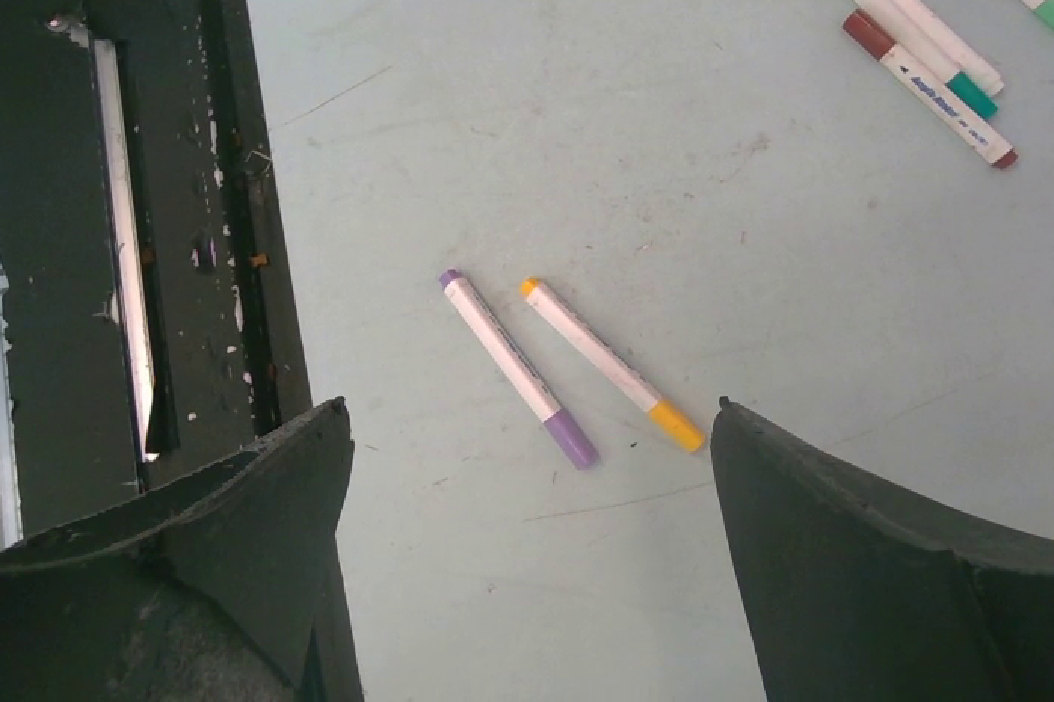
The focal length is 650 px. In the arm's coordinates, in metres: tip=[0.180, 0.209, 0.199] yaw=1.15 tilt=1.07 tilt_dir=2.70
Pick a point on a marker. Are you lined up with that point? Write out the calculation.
Marker: at (666, 415)
Spot straight below the gripper: (520, 436)
Error right in the picture ≈ 0.074 m
Error up in the picture ≈ 0.010 m
Picture right, in the arm's axes = (cos(yaw), sin(yaw)) = (cos(1.15), sin(1.15)) = (0.408, 0.913)
Picture up, in the arm's axes = (-sin(yaw), cos(yaw)) = (-0.913, 0.408)
Move = error right × picture right + error up × picture up = 0.074 × (0.408, 0.913) + 0.010 × (-0.913, 0.408) = (0.021, 0.072) m
Target = tip + move = (0.180, 0.209) + (0.021, 0.072) = (0.201, 0.281) m
Length of the move = √(0.021² + 0.072²) = 0.075 m
Lined up (within 0.02 m)? 0.075 ≥ 0.02, so no
